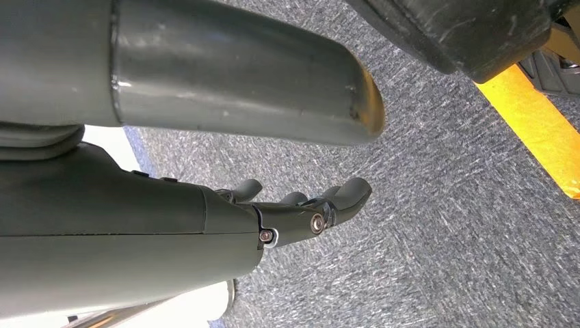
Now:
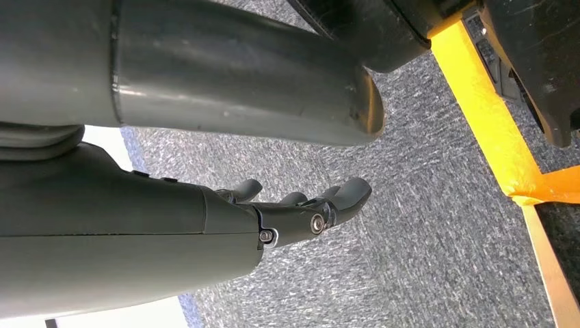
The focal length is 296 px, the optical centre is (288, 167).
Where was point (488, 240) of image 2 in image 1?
[559, 251]
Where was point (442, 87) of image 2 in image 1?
[471, 92]
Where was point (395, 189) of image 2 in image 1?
[438, 206]
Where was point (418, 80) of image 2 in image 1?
[443, 89]
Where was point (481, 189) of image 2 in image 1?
[539, 194]
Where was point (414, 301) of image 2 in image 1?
out of view
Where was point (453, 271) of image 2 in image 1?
[524, 292]
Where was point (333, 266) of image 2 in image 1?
[382, 299]
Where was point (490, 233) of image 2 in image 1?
[561, 243]
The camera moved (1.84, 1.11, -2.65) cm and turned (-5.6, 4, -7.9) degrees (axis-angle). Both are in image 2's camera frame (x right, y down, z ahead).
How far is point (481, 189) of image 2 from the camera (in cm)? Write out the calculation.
In image 1: (539, 194)
Lens distortion: small
Without the rotation = (539, 194) rotated by (5.6, -4, 7.9) degrees = (500, 195)
Parallax in x = 500 − 481 = 19 px
Pixels from centre = 500 − 288 = 212 px
Depth = (focal length × move right − pixels from centre × move ahead) ÷ parallax = (296 × 1.84 − 212 × (-2.65)) ÷ 19 = (544.64 − (-561.8)) ÷ 19 = 1106.44 ÷ 19 = 58.2 cm
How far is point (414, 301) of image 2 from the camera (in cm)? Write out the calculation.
In image 1: out of view, so can't triangulate
Estimated depth ≈ 68.4 cm
